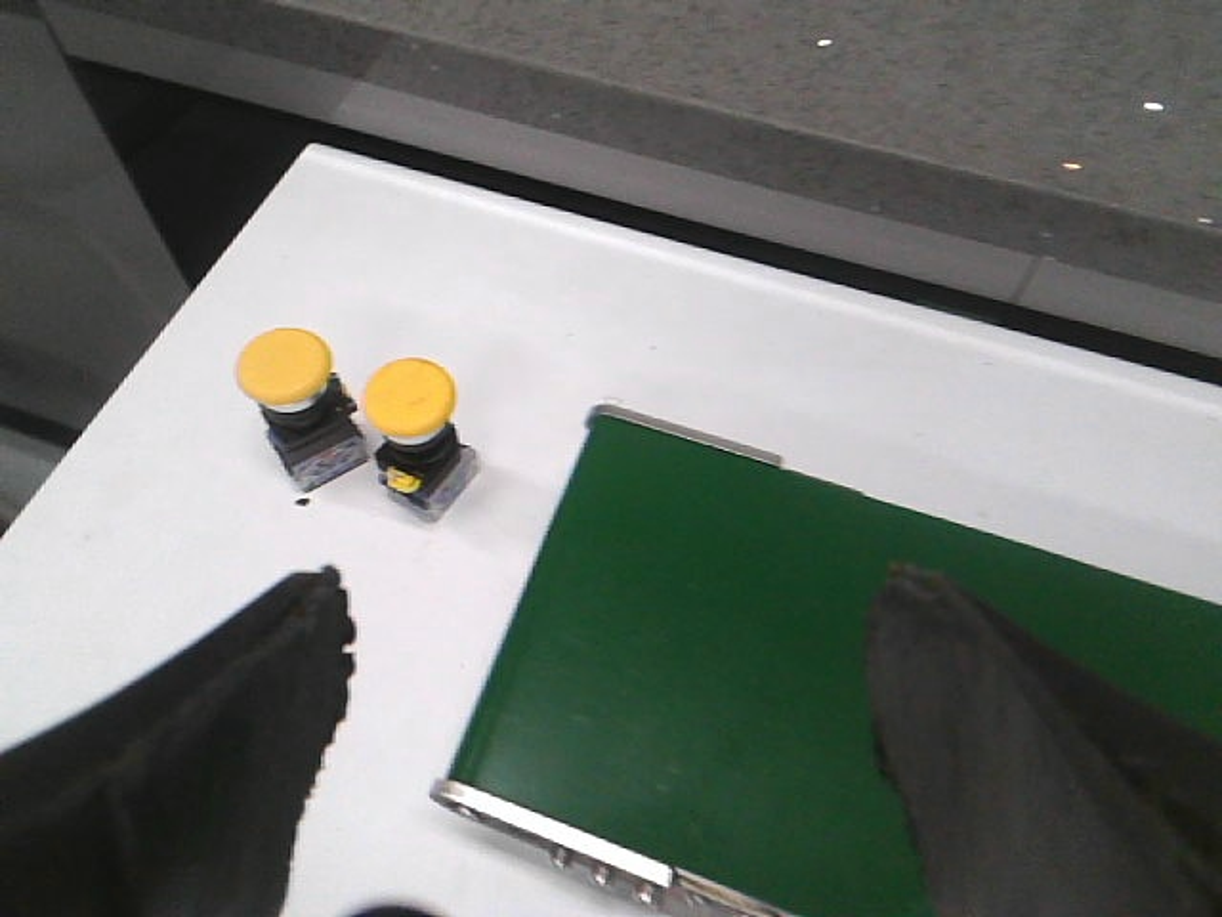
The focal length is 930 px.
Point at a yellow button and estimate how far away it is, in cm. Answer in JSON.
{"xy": [287, 362], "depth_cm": 38.3}
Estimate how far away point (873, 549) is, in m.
0.351
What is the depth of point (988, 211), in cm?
44.2
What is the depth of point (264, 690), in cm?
9.1
